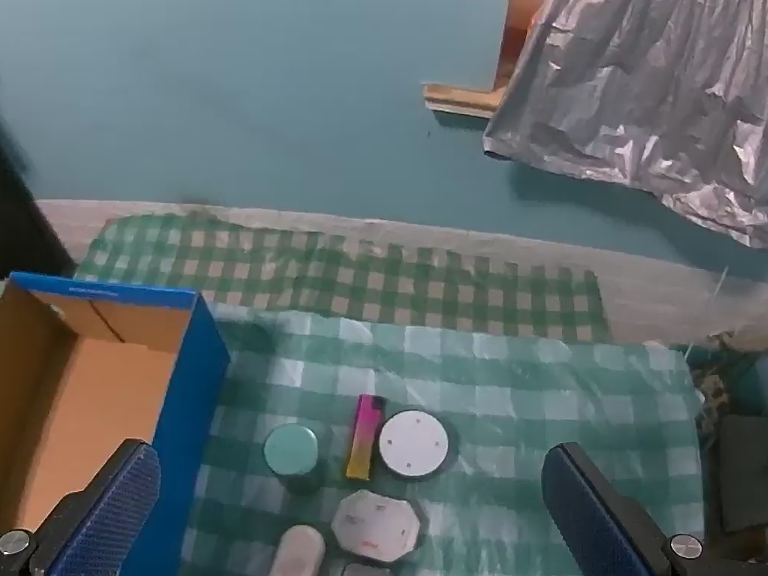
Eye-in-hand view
**Give the depth of the cardboard box relative to the camera.
Options: 0.215 metres | 0.439 metres | 0.052 metres | 0.106 metres**
0.439 metres

**Does the white tape disc stretch wider than 0.11 metres?
Options: Yes | No**
No

**The white tape disc — depth?
Options: 0.219 metres | 0.372 metres**
0.372 metres

